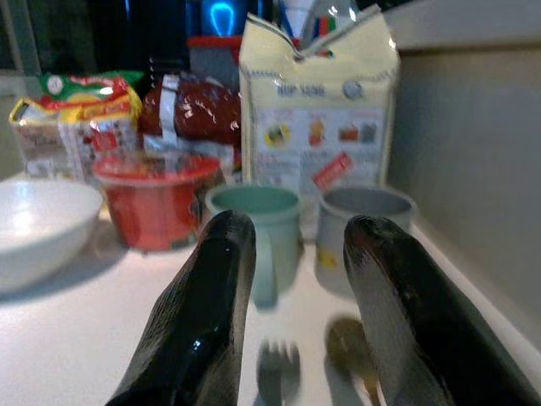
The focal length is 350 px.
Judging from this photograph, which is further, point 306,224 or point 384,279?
point 306,224

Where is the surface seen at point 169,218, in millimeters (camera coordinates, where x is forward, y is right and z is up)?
(333, -97, -14)

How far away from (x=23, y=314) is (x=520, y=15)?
0.37m

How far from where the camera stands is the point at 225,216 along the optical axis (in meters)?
0.09

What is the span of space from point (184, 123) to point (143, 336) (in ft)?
1.18

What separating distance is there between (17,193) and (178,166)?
160mm

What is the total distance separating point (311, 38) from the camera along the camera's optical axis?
373 millimetres

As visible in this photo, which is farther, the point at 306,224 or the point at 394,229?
the point at 306,224

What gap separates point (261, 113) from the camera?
1.027ft

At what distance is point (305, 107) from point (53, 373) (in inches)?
10.58

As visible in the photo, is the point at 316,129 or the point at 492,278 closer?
the point at 492,278

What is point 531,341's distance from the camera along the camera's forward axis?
200mm

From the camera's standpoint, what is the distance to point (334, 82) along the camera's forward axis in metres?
0.31

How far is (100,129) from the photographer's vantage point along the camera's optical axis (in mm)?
401

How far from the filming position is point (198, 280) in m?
0.07

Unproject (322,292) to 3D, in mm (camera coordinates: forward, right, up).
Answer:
(296, 44, -75)

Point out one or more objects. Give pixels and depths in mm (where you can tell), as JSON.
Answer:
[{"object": "wall", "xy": [478, 169]}, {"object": "tall carton", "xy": [315, 117], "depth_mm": 314}]

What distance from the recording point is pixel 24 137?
39.8cm
